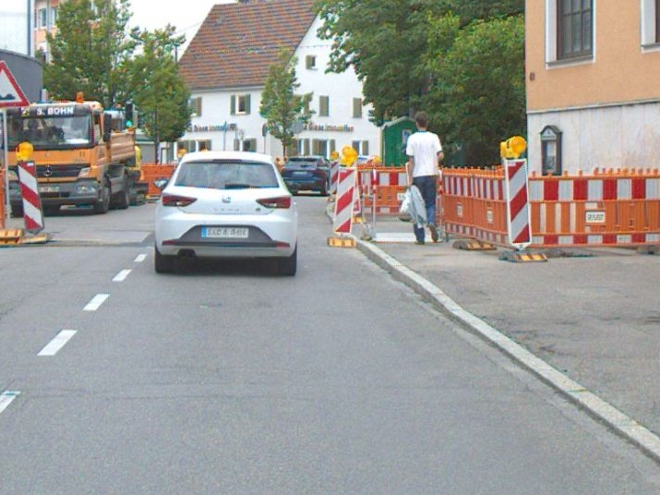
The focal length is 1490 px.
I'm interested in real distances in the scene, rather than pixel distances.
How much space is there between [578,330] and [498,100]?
18655 millimetres

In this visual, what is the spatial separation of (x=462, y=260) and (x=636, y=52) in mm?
4573

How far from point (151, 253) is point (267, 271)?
351cm

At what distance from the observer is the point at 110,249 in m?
22.3

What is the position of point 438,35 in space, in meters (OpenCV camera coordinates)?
(2.31, -4.28, 31.43)

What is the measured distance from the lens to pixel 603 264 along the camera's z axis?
18.2m

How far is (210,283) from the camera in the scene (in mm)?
16721

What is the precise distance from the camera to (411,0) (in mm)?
32817

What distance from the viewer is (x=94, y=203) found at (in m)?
35.4

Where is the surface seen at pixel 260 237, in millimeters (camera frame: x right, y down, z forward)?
(-796, -106, 17131)

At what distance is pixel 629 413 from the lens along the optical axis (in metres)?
8.90

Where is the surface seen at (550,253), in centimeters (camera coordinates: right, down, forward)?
(282, 7, 1930)

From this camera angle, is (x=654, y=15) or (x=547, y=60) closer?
(x=654, y=15)

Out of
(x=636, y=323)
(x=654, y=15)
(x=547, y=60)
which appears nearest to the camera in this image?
(x=636, y=323)

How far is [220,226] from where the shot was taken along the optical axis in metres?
17.0

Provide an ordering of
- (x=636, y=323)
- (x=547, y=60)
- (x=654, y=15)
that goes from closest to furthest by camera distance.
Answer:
(x=636, y=323) < (x=654, y=15) < (x=547, y=60)

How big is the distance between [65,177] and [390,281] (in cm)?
1766

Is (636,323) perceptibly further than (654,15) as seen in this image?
No

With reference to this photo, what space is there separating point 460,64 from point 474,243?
9.60 meters

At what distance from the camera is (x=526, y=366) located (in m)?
11.0

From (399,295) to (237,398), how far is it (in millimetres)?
6867

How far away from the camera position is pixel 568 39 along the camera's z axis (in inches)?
928
